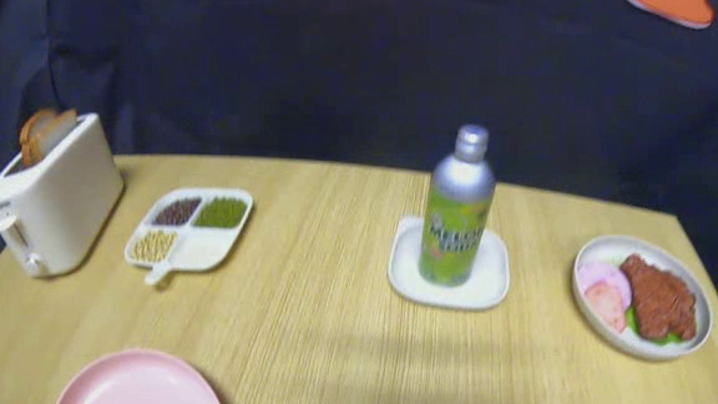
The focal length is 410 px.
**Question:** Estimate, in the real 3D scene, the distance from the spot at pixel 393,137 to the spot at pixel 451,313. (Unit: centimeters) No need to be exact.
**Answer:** 38 cm

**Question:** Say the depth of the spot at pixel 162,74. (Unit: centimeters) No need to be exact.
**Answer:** 71 cm

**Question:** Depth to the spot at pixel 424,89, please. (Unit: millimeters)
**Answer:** 598 mm

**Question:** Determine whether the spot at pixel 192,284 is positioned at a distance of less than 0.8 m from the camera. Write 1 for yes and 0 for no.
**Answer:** 1

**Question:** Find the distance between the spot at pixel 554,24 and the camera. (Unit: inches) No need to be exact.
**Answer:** 18 in

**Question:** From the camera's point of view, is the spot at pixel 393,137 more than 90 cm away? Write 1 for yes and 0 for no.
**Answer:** 0

